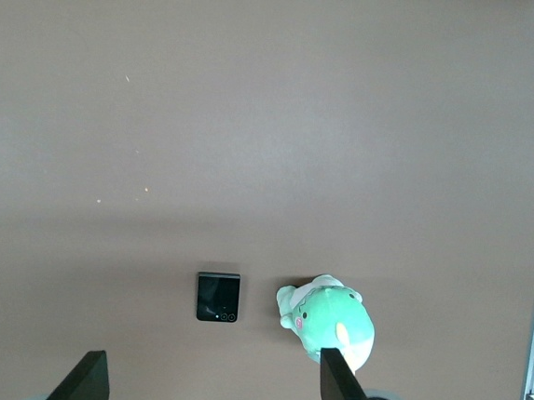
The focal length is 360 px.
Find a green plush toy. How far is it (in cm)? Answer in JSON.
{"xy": [329, 320], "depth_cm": 44.8}
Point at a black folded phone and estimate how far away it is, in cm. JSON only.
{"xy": [217, 296], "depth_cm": 61.0}
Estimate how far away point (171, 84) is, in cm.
57.3
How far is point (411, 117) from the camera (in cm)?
58.7
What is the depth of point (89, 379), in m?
0.131
